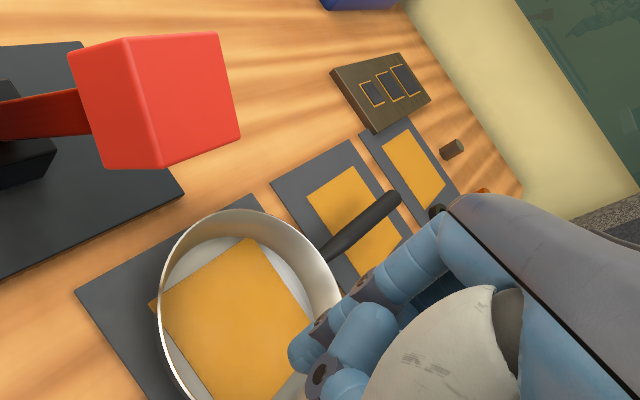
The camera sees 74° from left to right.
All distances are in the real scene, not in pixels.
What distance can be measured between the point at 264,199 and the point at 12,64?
0.774 ft

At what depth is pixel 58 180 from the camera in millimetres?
301

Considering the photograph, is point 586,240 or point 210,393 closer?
point 586,240

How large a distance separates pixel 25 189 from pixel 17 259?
49mm

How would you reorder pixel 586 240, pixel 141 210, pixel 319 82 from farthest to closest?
pixel 319 82 → pixel 141 210 → pixel 586 240

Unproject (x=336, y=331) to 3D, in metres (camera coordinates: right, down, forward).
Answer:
(0.005, 0.042, 0.135)

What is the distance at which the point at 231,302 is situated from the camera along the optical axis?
0.36 metres

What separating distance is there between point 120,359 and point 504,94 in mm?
999

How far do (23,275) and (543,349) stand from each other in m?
0.31

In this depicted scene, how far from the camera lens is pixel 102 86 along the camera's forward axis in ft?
0.48

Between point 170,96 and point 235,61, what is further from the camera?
point 235,61

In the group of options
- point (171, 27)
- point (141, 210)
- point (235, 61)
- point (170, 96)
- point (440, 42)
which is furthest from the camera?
point (440, 42)

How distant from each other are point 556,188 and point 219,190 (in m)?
0.92

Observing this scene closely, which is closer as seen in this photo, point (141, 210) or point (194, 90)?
point (194, 90)

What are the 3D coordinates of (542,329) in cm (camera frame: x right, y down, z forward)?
(3.4, 2.0, 6.5)

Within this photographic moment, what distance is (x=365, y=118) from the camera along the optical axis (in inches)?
25.73

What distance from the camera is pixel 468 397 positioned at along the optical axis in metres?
0.07

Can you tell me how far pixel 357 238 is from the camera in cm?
44.3

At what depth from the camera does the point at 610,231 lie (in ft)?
2.78

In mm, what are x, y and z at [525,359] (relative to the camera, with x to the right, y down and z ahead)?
(32, 25, 66)

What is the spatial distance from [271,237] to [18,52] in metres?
0.25

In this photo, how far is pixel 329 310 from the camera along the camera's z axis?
14.2 centimetres

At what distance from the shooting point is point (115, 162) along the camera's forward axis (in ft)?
0.52
